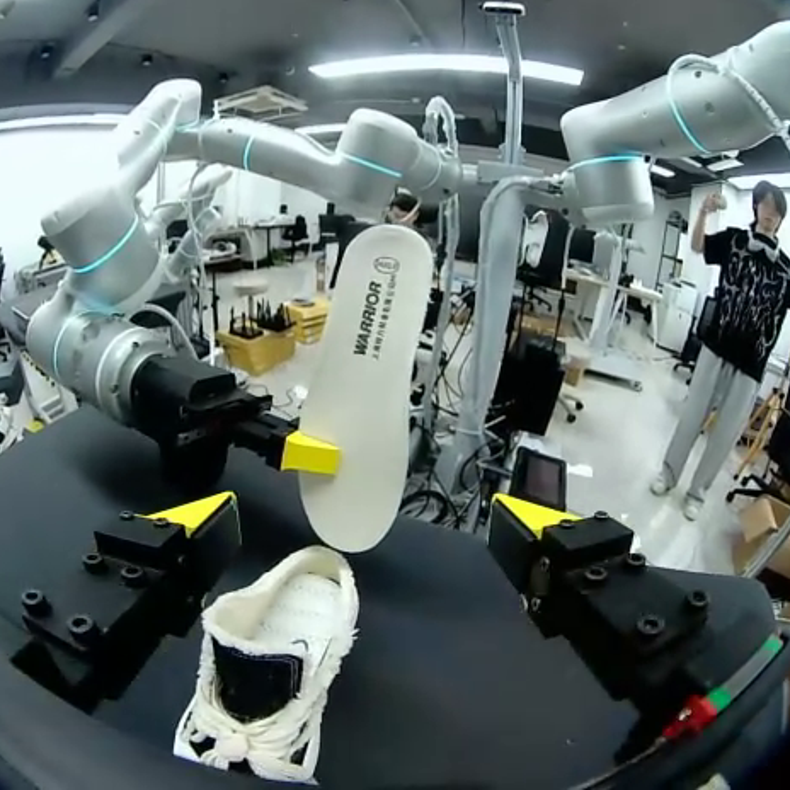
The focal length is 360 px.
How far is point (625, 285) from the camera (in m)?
3.090
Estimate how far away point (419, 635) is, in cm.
25.3
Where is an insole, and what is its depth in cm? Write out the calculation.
Position in the image: (363, 383)
Opposite edges: (309, 381), (409, 394)
Size in pixels = √((409 - 309)² + (394 - 381)²) = 101 px
True size ≈ 7.2 cm
Distance = focal length × true size / size in pixels = 360 × 7.2 / 101 = 25.7 cm
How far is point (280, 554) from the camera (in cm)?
32.8
